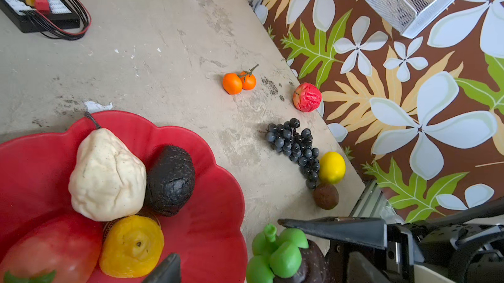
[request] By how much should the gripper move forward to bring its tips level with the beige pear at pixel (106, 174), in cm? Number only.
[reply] 10.7
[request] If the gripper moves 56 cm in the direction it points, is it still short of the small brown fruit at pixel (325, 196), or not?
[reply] no
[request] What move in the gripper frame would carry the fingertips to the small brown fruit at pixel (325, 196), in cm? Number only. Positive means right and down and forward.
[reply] [13.3, 19.3, 28.7]
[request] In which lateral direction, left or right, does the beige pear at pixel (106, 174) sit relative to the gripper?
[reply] left
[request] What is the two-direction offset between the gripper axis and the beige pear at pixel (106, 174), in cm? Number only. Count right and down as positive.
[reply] [-14.8, 2.2]
